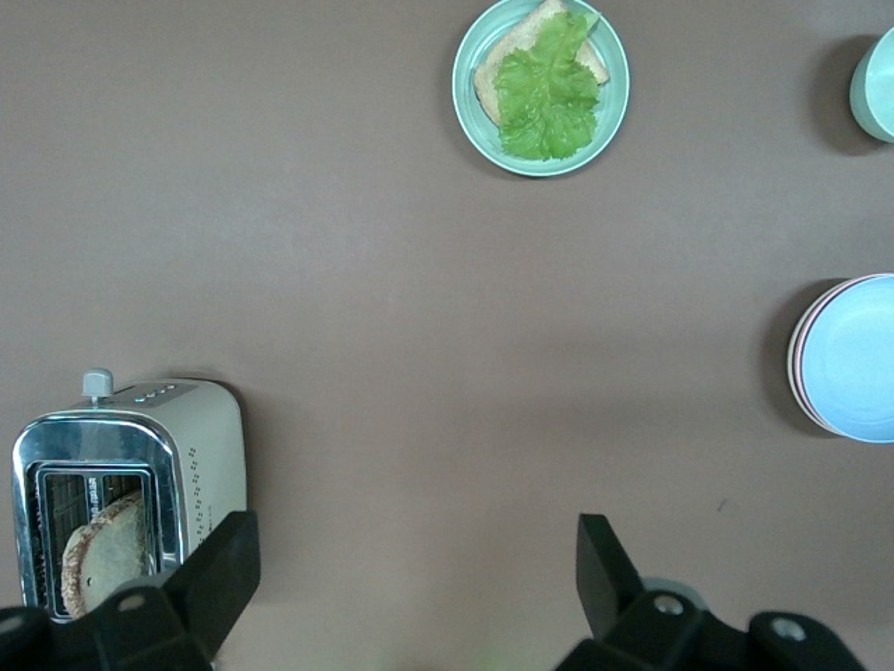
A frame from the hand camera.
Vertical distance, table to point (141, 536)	16 cm
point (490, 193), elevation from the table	0 cm
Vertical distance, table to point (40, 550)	17 cm
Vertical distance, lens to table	65 cm
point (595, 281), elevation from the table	0 cm
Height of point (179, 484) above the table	16 cm
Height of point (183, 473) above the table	16 cm
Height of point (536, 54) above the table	3 cm
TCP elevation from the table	49 cm
